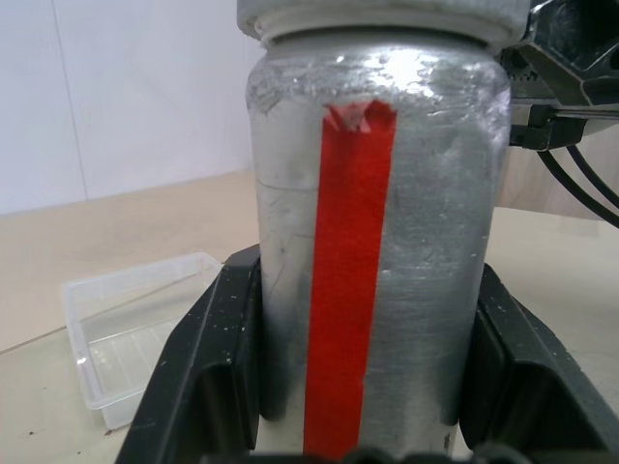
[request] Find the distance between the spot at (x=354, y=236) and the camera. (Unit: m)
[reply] Roughly 0.06 m.
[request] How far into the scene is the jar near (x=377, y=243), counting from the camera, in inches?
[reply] Roughly 2 in.
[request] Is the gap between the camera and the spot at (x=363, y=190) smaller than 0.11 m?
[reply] Yes.
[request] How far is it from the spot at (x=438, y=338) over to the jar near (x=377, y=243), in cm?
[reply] Roughly 2 cm.
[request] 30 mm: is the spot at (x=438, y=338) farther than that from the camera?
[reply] Yes.
